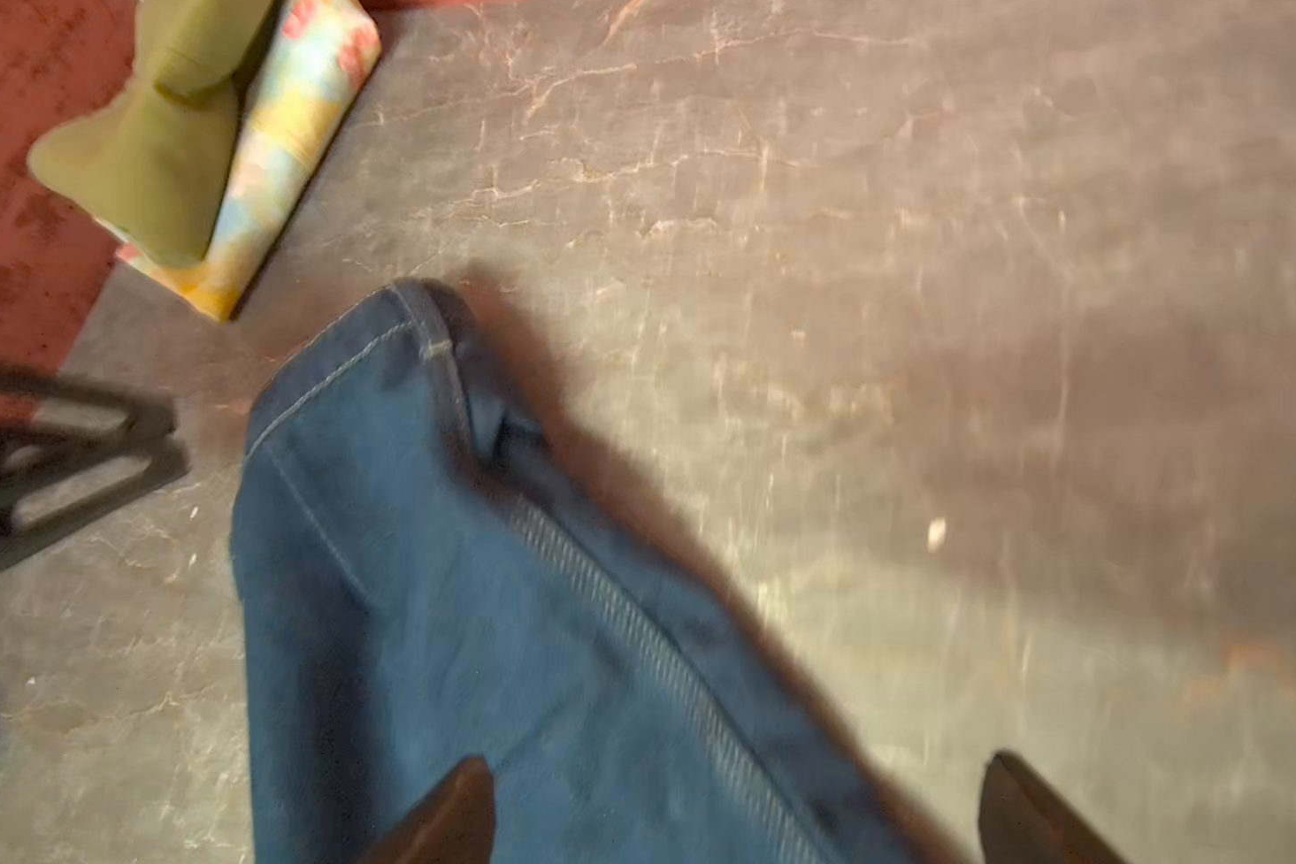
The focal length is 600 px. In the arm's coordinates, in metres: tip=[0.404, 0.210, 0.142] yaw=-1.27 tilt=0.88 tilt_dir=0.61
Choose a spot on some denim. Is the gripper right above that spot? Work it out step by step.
Denim: pixel (464, 620)
Where the gripper would land: (859, 742)
Offset right in the picture ≈ -0.154 m
Offset up in the picture ≈ 0.040 m
Picture right, in the arm's axes = (cos(yaw), sin(yaw)) = (cos(-1.27), sin(-1.27)) = (0.296, -0.955)
Picture up, in the arm's axes = (-sin(yaw), cos(yaw)) = (0.955, 0.296)
Move = offset right · picture right + offset up · picture up = -0.154 · (0.296, -0.955) + 0.040 · (0.955, 0.296) = (-0.007, 0.159) m
Goal = tip + move = (0.404, 0.210) + (-0.007, 0.159) = (0.397, 0.369) m
Length of the move = √((-0.007)² + 0.159²) = 0.159 m
Lined up (within 0.02 m)? 0.159 ≥ 0.02, so no
